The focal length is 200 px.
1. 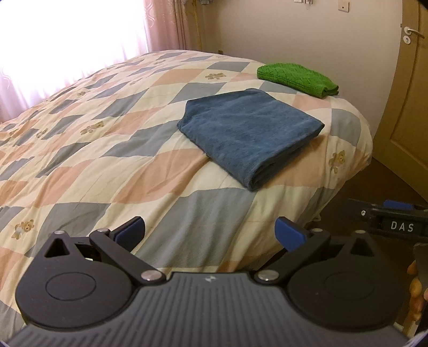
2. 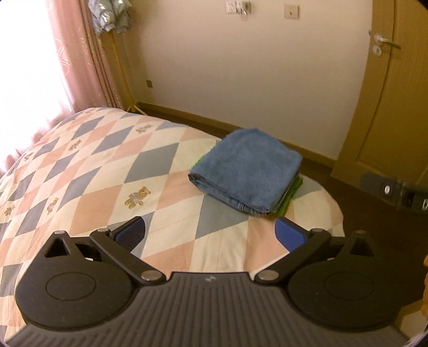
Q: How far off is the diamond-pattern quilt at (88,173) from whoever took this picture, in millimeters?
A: 565 millimeters.
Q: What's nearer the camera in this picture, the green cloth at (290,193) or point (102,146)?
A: The green cloth at (290,193).
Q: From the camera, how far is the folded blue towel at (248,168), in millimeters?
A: 490 millimeters.
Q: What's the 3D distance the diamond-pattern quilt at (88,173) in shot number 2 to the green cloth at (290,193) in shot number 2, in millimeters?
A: 611 millimeters.
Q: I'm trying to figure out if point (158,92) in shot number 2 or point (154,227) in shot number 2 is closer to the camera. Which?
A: Point (154,227) in shot number 2.
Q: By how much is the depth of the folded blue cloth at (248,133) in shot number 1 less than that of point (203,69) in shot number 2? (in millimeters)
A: 1021 millimeters.
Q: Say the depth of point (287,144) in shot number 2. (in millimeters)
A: 1428 millimeters.
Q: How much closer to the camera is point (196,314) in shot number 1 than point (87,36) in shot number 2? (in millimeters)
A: 1096 millimeters.
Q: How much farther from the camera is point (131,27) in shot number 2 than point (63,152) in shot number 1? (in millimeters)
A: 811 millimeters.
